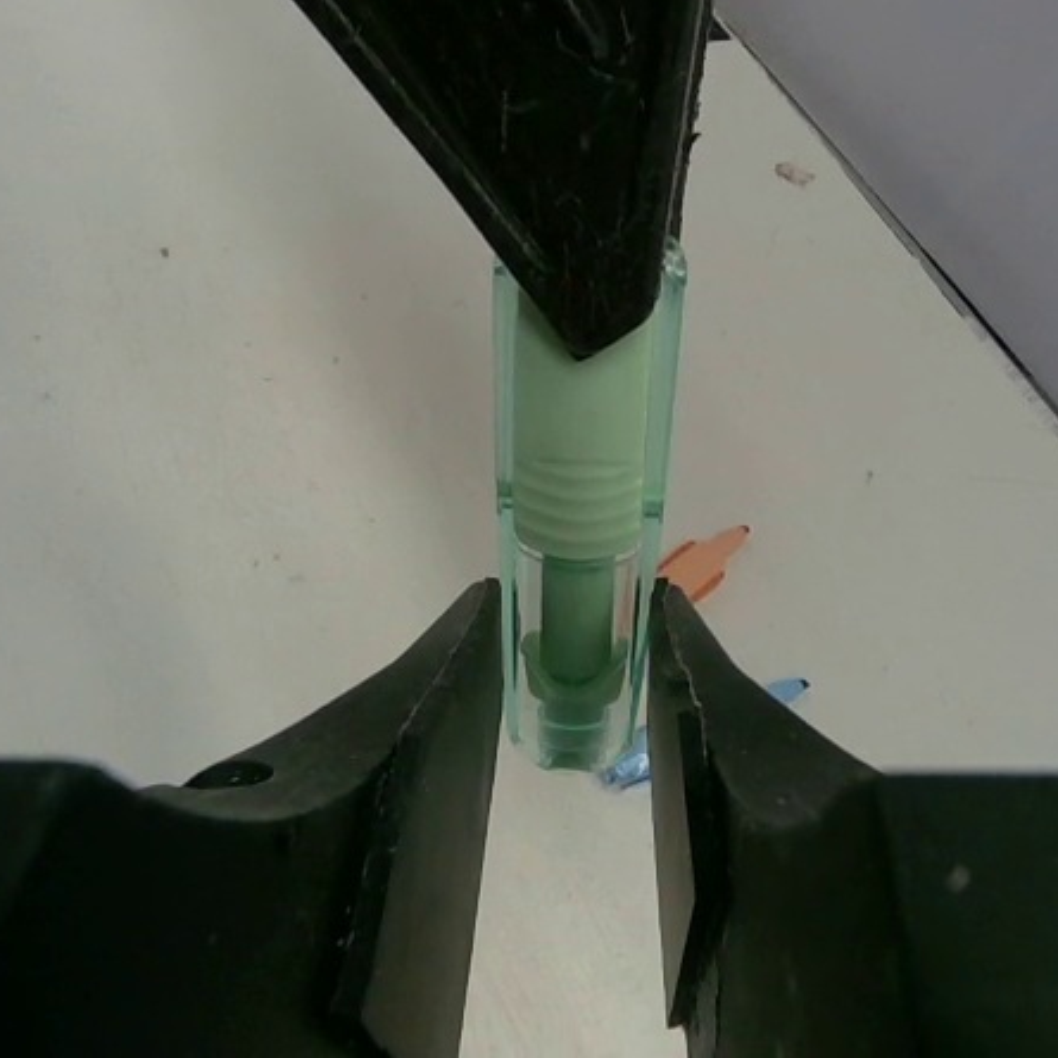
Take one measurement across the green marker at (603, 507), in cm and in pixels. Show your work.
Actual size ≈ 2.5 cm
Edges: (498, 507), (662, 507)
Size in the image = 662 - 498 = 164 px
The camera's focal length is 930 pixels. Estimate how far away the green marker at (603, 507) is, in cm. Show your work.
Depth = focal length * actual size / size in the image = 930 * 2.5 / 164 = 14.2 cm
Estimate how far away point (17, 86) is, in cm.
50.5
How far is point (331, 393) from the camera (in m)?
0.466
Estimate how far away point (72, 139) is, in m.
0.499
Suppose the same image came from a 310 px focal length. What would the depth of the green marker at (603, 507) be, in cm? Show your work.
Depth = focal length * actual size / size in the image = 310 * 2.5 / 164 = 4.7 cm
